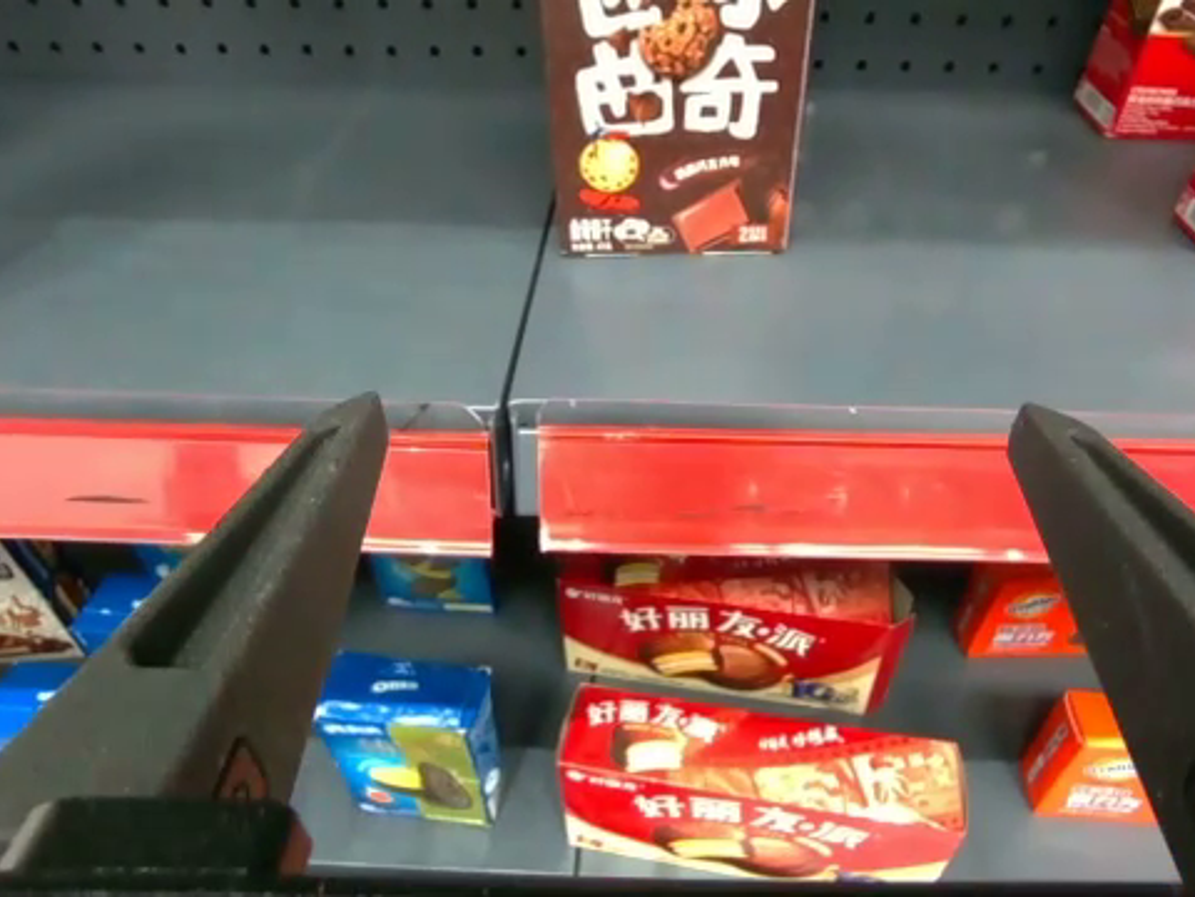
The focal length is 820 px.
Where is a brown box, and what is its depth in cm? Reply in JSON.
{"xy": [675, 71], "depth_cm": 29.9}
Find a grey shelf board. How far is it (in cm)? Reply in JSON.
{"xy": [205, 252], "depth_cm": 33.9}
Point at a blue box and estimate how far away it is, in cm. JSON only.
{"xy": [404, 721], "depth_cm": 49.4}
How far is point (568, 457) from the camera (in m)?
0.270
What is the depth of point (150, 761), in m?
0.066
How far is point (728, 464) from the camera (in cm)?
27.0
